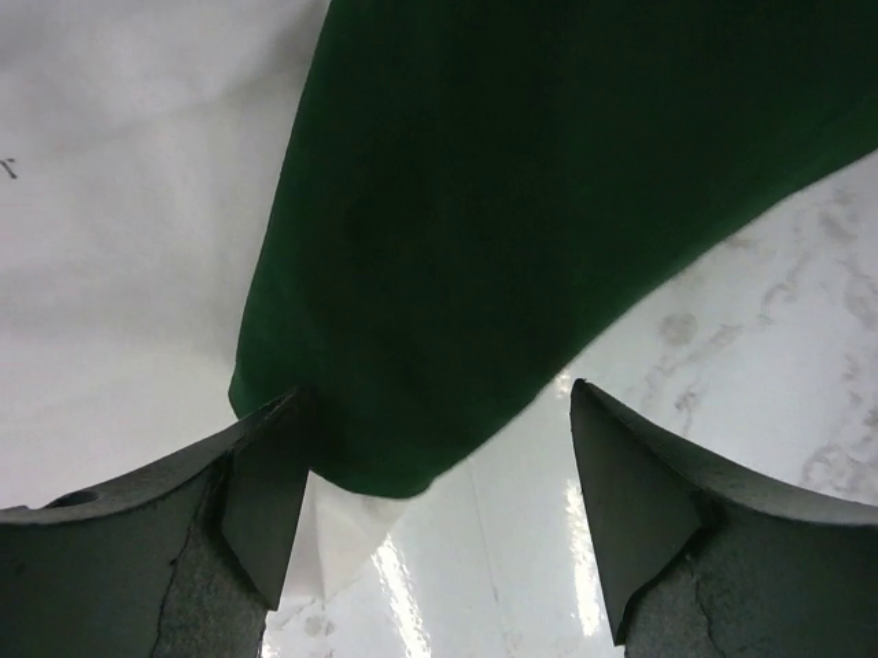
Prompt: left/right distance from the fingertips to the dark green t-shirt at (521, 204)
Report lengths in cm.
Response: Right: 2.4 cm.

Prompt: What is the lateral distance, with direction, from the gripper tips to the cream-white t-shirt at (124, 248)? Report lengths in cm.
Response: Left: 9.8 cm.

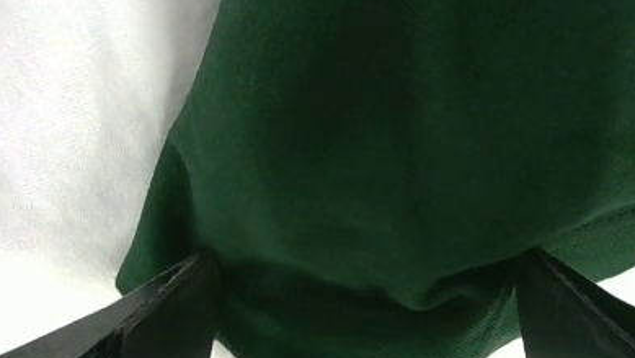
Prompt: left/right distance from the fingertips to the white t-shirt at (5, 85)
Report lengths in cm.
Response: Left: 7.5 cm.

